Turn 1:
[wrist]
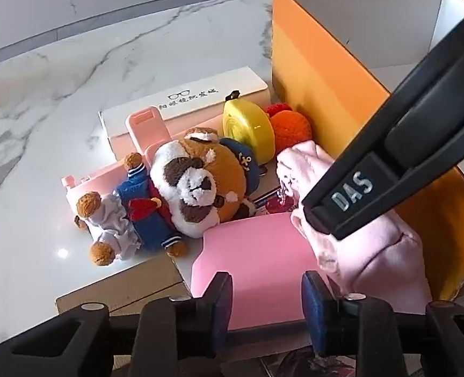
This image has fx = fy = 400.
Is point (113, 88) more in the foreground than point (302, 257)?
nope
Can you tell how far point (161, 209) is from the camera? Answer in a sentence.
Seen from the camera, point (161, 209) lies at a depth of 26.7cm.
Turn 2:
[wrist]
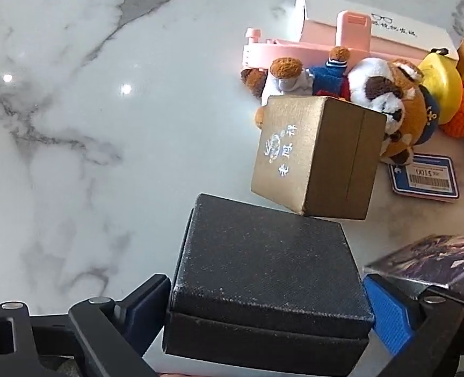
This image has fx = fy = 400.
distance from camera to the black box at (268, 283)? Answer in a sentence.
The black box at (268, 283) has a depth from the camera of 12.0cm.
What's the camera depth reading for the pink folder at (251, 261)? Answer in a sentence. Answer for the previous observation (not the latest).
The pink folder at (251, 261) appears at a camera distance of 23.1cm.
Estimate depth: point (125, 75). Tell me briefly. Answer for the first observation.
The camera sees point (125, 75) at a depth of 45.5cm.
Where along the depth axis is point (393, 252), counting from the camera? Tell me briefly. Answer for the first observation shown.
The range from the camera to point (393, 252) is 15.9cm.
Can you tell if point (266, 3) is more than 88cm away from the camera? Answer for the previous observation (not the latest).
nope
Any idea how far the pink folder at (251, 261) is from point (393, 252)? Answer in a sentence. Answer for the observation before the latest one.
In the real scene, the pink folder at (251, 261) and point (393, 252) are separated by 9.3cm, point to point.
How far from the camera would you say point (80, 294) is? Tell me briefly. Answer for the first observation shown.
The distance between the lens and point (80, 294) is 16.5cm.
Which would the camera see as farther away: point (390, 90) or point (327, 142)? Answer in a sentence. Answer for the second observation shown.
Of point (390, 90) and point (327, 142), the one farther from the camera is point (390, 90).
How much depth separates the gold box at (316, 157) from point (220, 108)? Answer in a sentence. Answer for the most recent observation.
Along the optical axis, point (220, 108) is offset behind the gold box at (316, 157) by 12.0cm.
